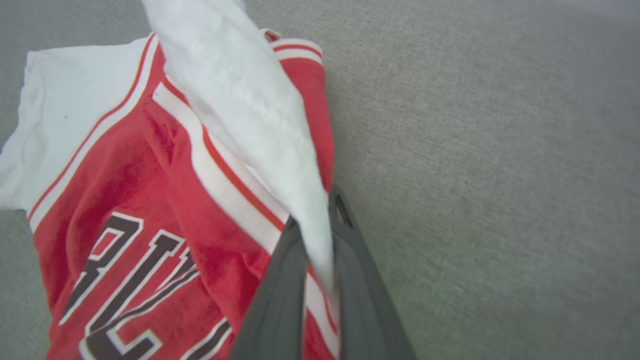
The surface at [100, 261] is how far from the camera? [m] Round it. 0.11
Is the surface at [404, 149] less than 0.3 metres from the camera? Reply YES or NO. YES.
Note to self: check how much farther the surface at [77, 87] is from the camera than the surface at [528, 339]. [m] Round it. 0.07
